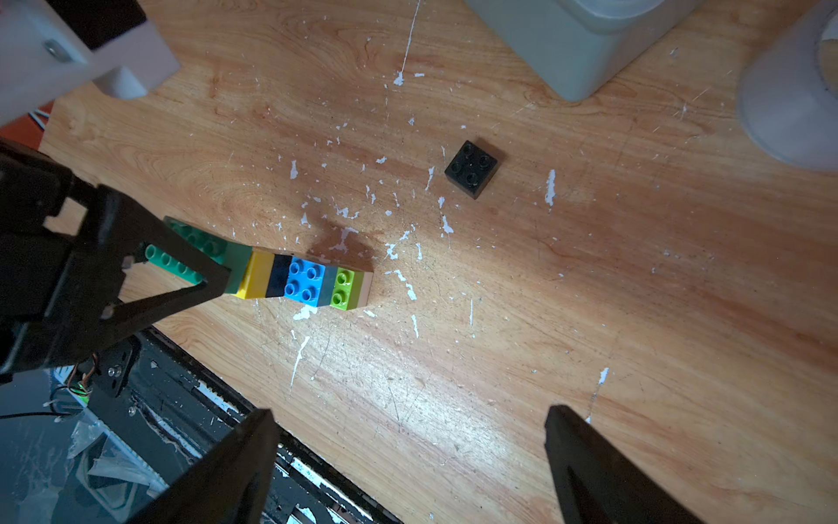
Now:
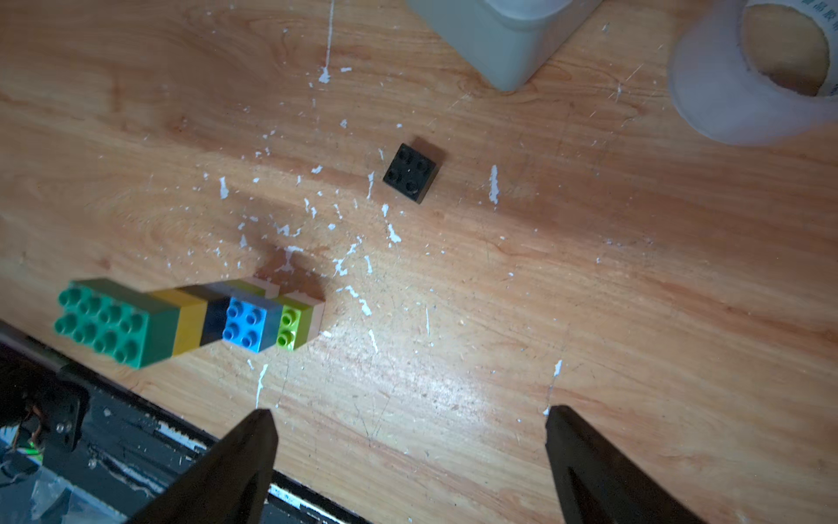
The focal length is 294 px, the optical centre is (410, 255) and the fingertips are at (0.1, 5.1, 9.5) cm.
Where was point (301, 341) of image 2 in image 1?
[351, 307]
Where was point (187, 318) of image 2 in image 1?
[258, 262]
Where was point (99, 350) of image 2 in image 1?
[180, 272]
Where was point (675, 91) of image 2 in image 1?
[744, 113]
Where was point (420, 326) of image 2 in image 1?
[463, 316]
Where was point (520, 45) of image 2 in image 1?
[598, 50]
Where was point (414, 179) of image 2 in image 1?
[475, 173]
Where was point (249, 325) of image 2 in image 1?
[309, 280]
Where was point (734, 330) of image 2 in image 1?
[804, 359]
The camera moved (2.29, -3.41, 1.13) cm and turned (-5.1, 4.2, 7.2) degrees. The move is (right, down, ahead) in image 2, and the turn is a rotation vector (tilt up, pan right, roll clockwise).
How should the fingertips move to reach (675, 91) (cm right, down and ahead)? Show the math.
In image 1: (744, 113)
Lens distortion: small
Corrected for the turn = (744, 113) rotated by (5.1, -4.2, -7.2) degrees = (693, 52)
Shift in y = 52 − 91 = -39 px
Pixels from centre = 52 − 255 = -203 px
Depth = (focal length × move down − pixels from centre × move ahead) ÷ shift = (294 × (-3.41) − (-203) × 1.13) ÷ (-39) = (-1002.54 − (-229.39)) ÷ (-39) = -773.15 ÷ (-39) = 19.8 cm
Right of the camera ≈ 18.0 cm
Down from the camera ≈ -10.3 cm
Offset = (right, down, depth) − fingertips = (18.0, -10.3, 19.8) − (0.1, 5.1, 9.5) = (17.9, -15.4, 10.3) cm
Between the fingers? no
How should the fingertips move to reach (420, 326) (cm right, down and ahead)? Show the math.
In image 1: (463, 316)
Lens distortion: small
Corrected for the turn = (463, 316) rotated by (5.1, -4.2, -7.2) degrees = (446, 283)
Shift in y = 283 − 326 = -43 px
Pixels from centre = 283 − 255 = 28 px
Depth = (focal length × move down − pixels from centre × move ahead) ÷ shift = (294 × (-3.41) − 28 × 1.13) ÷ (-43) = (-1002.54 − 31.64) ÷ (-43) = -1034.18 ÷ (-43) = 24.1 cm
Right of the camera ≈ 0.8 cm
Down from the camera ≈ 5.4 cm
Offset = (right, down, depth) − fingertips = (0.8, 5.4, 24.1) − (0.1, 5.1, 9.5) = (0.7, 0.3, 14.6) cm
Between the fingers? no
